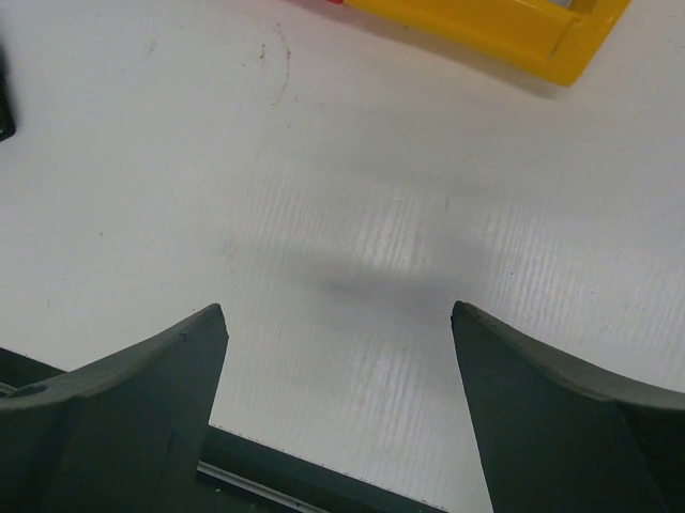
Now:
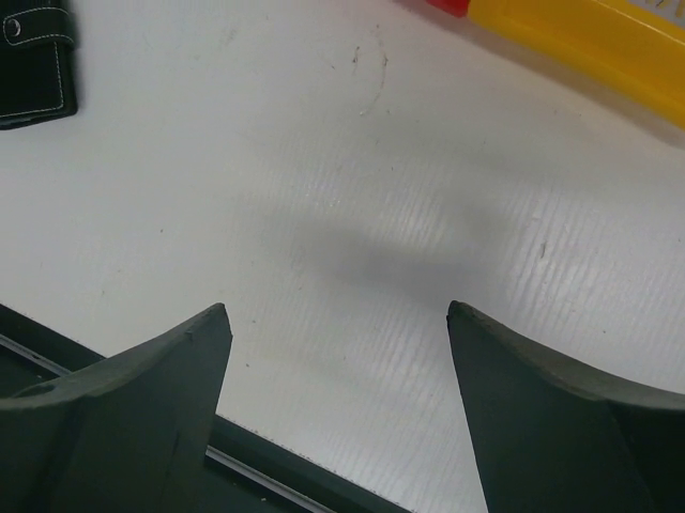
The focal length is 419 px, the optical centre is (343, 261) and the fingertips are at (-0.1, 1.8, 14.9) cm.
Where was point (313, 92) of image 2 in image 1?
[228, 89]
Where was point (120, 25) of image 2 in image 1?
[47, 48]
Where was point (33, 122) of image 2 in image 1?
out of view
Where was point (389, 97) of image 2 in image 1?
[295, 87]
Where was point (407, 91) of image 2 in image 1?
[310, 78]
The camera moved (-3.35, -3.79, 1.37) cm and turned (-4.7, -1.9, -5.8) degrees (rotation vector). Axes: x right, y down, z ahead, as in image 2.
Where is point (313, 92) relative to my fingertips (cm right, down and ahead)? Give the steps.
Match in image 1: (228, 89)
Lens distortion: small
Without the rotation = (228, 89) rotated by (4.7, 1.9, 5.8) degrees = (259, 38)
Parallax in x = 259 - 313 = -54 px
Pixels from centre = 259 - 343 = -84 px
Depth = (focal length * move right - pixels from centre * move ahead) / parallax = (419 * (-3.35) - (-84) * 1.37) / (-54) = (-1403.65 - (-115.08)) / (-54) = -1288.57 / (-54) = 23.9 cm
Right of the camera = (x - centre x) * depth / focal length = (313 - 343) * 23.9 / 419 = -1.7 cm
Down from the camera = (y - centre y) * depth / focal length = (92 - 261) * 23.9 / 419 = -9.6 cm
Offset = (right, down, depth) - fingertips = (-1.7, -9.6, 23.9) - (-0.1, 1.8, 14.9) = (-1.6, -11.4, 9.0) cm
Would the fingertips close on that exact spot? no
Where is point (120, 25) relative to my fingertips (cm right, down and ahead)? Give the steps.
Match in image 1: (47, 48)
Lens distortion: small
Without the rotation = (47, 48) rotated by (4.7, 1.9, 5.8) degrees = (79, -21)
Parallax in y = -21 - 25 = -46 px
Pixels from centre = -21 - 261 = -282 px
Depth = (focal length * move down - pixels from centre * move ahead) / parallax = (419 * (-3.79) - (-282) * 1.37) / (-46) = (-1588.01 - (-386.34)) / (-46) = -1201.67 / (-46) = 26.1 cm
Right of the camera ~ -14.1 cm
Down from the camera ~ -15.0 cm
Offset = (right, down, depth) - fingertips = (-14.1, -15.0, 26.1) - (-0.1, 1.8, 14.9) = (-14.0, -16.8, 11.2) cm
Would the fingertips close on that exact spot? no
